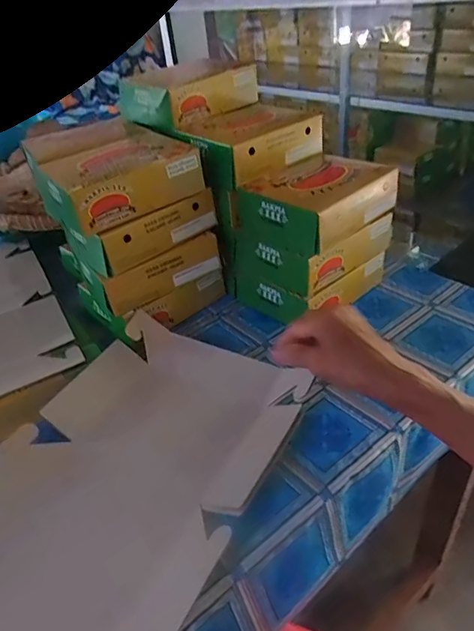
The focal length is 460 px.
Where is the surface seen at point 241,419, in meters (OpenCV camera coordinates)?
(0.005, 0.121, 0.542)

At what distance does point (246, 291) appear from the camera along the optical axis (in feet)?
2.052

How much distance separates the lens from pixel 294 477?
0.417 metres

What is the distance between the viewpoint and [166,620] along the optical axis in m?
0.323

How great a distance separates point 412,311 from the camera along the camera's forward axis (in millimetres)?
594

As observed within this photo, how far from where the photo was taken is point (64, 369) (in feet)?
1.726

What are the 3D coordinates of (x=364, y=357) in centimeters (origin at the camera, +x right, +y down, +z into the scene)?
(10.7, 3.5, 39.1)

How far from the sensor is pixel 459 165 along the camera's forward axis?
1.145 m

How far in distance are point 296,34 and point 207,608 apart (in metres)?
1.586

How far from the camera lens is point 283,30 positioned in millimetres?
1492

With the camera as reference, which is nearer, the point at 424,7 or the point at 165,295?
the point at 165,295

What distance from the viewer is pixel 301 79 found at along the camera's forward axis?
1.568m

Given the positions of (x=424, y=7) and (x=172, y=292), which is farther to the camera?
(x=424, y=7)

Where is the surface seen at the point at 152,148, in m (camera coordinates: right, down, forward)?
(-0.099, -0.196, 0.544)

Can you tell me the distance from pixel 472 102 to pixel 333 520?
3.927 feet

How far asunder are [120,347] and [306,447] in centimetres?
24.5

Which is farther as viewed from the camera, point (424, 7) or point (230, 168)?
point (424, 7)

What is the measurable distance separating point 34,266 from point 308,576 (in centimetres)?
57.9

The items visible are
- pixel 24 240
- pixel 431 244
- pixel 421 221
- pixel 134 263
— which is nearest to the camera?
pixel 134 263

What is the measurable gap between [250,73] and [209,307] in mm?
338

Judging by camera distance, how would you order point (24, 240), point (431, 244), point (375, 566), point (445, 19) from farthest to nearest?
point (431, 244), point (445, 19), point (375, 566), point (24, 240)

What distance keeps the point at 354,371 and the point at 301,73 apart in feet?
4.732

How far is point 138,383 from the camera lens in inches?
21.33
